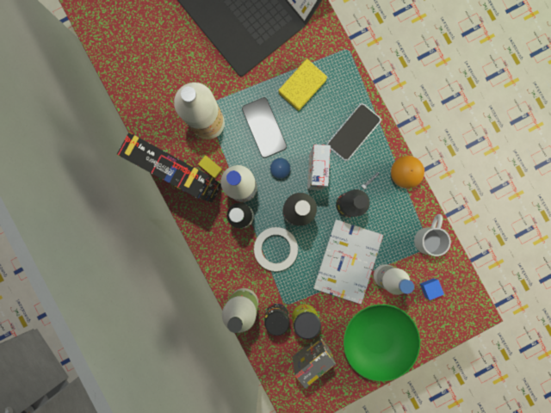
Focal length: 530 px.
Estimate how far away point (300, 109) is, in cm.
138.5
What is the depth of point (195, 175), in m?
1.100
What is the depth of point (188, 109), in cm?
111.7
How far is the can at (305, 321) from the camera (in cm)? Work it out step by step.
Real size ~ 6.5 cm
Edges: (293, 328), (318, 315)
Size in the image = sqrt((318 - 293)**2 + (328 - 315)**2) = 28 px
Depth = focal length * real size / size in the image = 530 * 6.5 / 28 = 123.0 cm
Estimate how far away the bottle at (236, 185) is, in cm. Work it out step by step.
Real size ~ 7.1 cm
Edges: (228, 195), (250, 172)
Size in the image = sqrt((250 - 228)**2 + (195 - 172)**2) = 32 px
Depth = focal length * real size / size in the image = 530 * 7.1 / 32 = 117.6 cm
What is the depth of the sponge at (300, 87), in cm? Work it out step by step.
Real size ~ 11.3 cm
Edges: (288, 101), (317, 68)
Size in the image = sqrt((317 - 288)**2 + (101 - 68)**2) = 44 px
Depth = focal length * real size / size in the image = 530 * 11.3 / 44 = 136.1 cm
